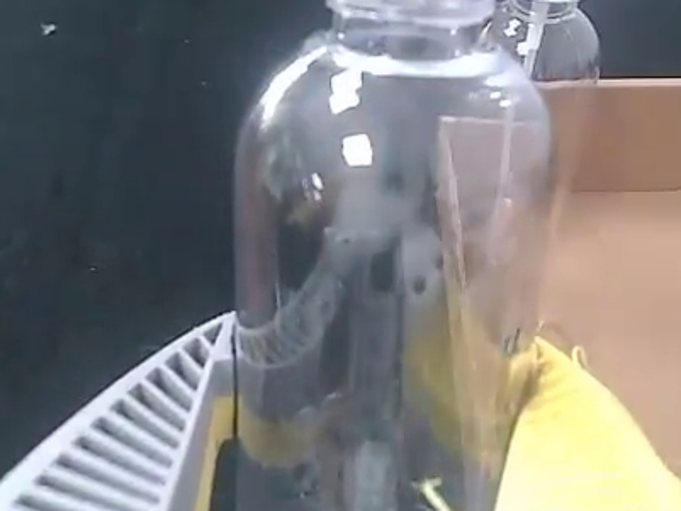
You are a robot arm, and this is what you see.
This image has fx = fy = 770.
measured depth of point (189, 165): 32.9 centimetres
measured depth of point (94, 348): 27.1 centimetres
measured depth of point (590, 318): 27.7 centimetres
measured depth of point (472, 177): 9.1 centimetres
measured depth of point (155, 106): 35.5 centimetres
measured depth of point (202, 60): 37.7 centimetres
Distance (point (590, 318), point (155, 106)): 21.2 centimetres
